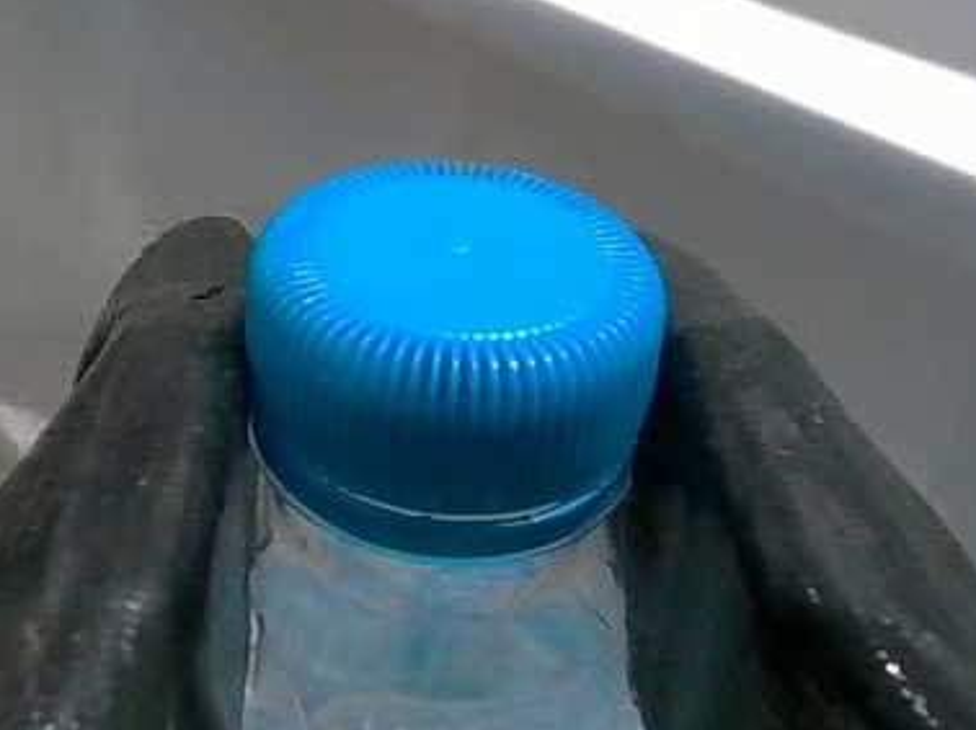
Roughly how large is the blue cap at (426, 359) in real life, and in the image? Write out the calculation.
Real span ≈ 2.8 cm
Endpoints: (246, 343), (657, 381)
Span in pixels = √((657 − 246)² + (381 − 343)²) = 413 px
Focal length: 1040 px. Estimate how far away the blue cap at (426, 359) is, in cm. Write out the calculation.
Depth = focal length × real span / span in pixels = 1040 × 2.8 / 413 = 7.1 cm
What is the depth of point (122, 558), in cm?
5.7
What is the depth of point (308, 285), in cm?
7.0
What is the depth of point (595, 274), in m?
0.073
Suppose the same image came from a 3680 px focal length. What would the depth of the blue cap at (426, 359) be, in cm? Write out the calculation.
Depth = focal length × real span / span in pixels = 3680 × 2.8 / 413 = 24.9 cm
